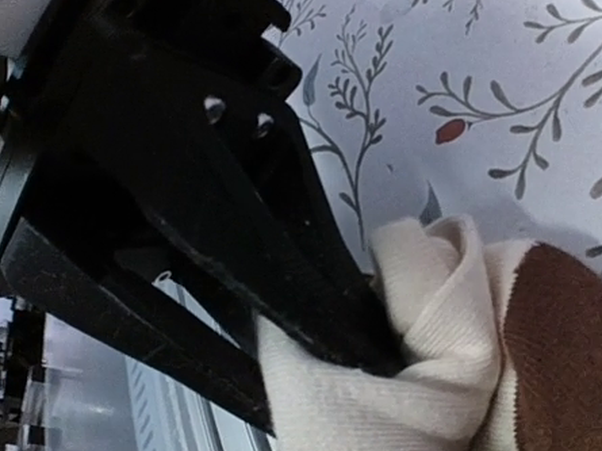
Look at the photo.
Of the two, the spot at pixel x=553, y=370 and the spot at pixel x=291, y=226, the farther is the spot at pixel x=291, y=226.
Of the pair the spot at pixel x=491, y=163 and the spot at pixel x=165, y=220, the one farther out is the spot at pixel x=491, y=163.
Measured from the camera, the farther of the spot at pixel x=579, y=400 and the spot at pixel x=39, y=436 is the spot at pixel x=39, y=436.
